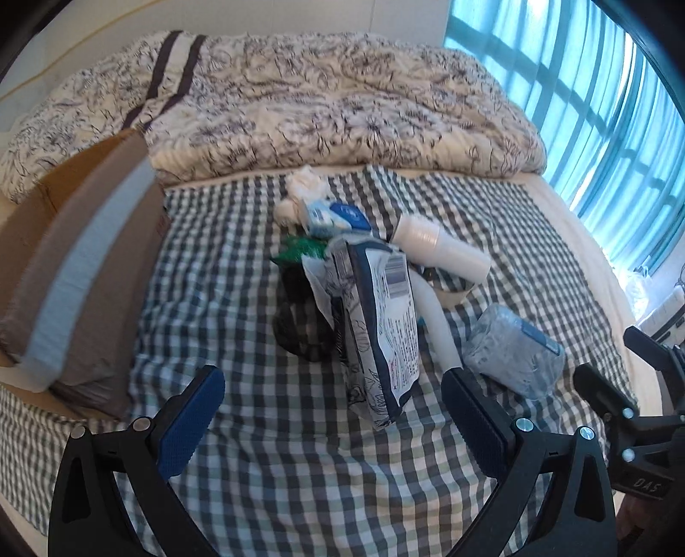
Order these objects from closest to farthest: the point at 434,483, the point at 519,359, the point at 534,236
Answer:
the point at 434,483, the point at 519,359, the point at 534,236

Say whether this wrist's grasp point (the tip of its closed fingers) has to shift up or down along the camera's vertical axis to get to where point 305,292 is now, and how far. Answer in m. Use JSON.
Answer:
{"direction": "up", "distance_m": 0.036}

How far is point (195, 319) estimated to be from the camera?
218 millimetres

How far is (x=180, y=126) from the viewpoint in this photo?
1.199 ft

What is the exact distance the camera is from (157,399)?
0.170 metres

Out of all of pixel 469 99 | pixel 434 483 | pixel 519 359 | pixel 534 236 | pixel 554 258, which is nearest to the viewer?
pixel 434 483

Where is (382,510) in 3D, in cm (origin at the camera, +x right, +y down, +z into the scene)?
(3.6, 15.2, 13.7)

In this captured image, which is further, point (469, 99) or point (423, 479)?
point (469, 99)

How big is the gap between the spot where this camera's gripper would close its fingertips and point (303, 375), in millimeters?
80

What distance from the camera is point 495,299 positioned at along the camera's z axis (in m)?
0.254

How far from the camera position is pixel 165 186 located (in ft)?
1.184

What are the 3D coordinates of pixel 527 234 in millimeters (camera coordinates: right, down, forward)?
(307, -94, 323)

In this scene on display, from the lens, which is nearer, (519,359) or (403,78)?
(519,359)

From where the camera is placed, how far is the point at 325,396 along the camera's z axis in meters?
0.192

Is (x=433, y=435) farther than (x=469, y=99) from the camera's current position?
No

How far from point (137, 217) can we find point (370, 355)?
0.811ft

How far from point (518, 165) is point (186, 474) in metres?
0.657

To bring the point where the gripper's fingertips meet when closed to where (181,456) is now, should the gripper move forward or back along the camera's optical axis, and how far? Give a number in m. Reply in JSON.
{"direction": "back", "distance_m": 0.069}

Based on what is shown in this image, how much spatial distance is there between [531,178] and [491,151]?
0.674ft

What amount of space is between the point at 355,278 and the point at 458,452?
160mm

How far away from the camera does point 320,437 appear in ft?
0.558

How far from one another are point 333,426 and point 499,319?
15.6 centimetres

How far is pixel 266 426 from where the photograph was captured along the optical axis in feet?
0.572

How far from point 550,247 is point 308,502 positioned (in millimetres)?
456

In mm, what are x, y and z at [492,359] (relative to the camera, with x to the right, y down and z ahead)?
(132, 54, 182)

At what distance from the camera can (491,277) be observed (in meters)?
0.264

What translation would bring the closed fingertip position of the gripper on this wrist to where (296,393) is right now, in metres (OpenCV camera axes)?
(-0.026, 0.041, 0.059)
